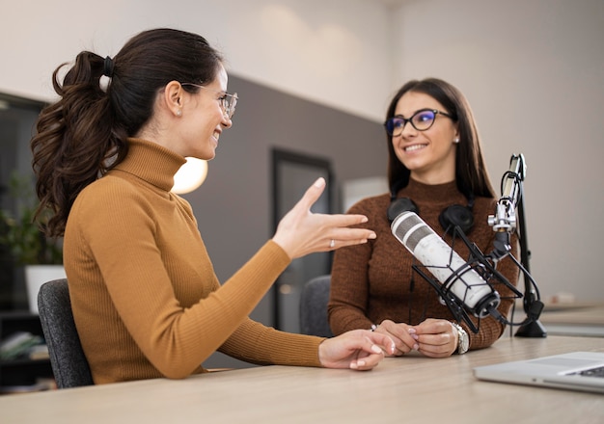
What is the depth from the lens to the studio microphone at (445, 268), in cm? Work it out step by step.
Edges: (395, 216), (491, 309)
True span parallel to the image plane: about 25.2 cm
Span in pixels = sqrt((491 - 395)^2 + (309 - 216)^2) = 134 px
Focal length: about 600 px
Depth = focal length * true span / span in pixels = 600 * 25.2 / 134 = 112.8 cm
